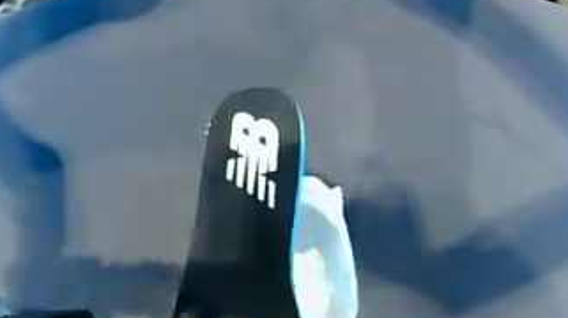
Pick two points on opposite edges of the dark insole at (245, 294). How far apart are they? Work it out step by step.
True size: about 6.5 cm
Opposite edges: (177, 296), (292, 294)
Size in pixels = sqrt((292 - 177)^2 + (296 - 294)^2) = 115 px
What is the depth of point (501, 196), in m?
0.38
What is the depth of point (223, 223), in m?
0.21
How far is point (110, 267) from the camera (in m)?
0.47
